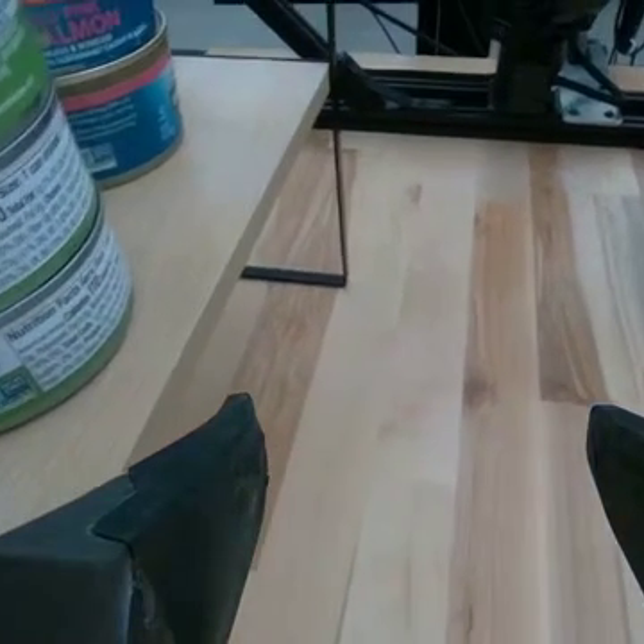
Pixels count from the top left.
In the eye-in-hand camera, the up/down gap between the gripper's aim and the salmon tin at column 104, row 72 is 6.7 centimeters up.
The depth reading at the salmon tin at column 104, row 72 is 19.5 centimeters.
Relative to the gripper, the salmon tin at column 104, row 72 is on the left.
